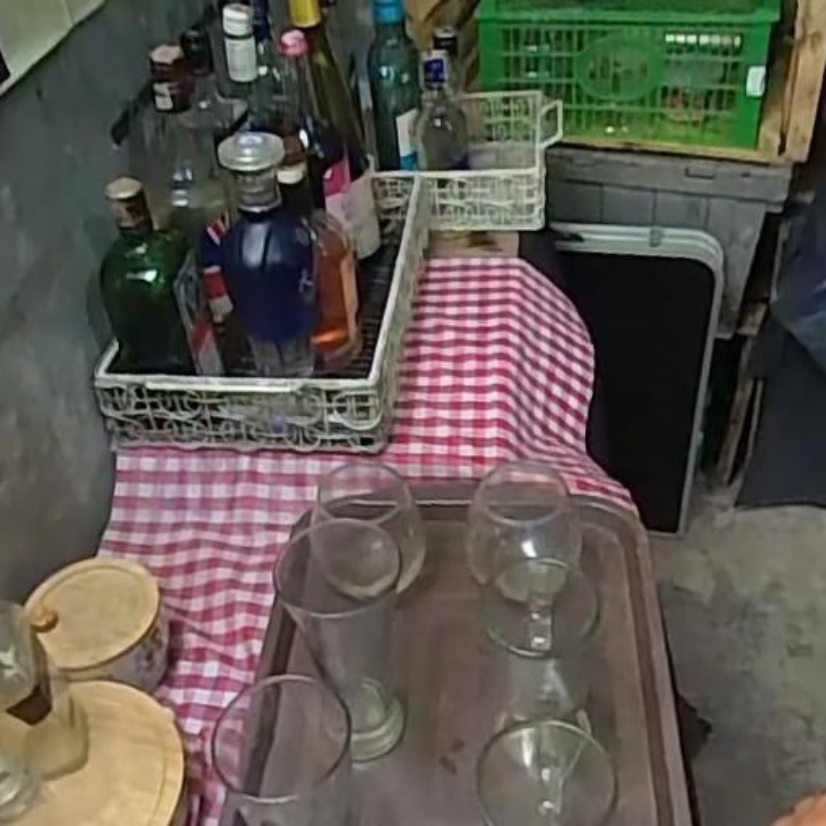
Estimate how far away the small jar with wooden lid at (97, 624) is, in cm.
70.3
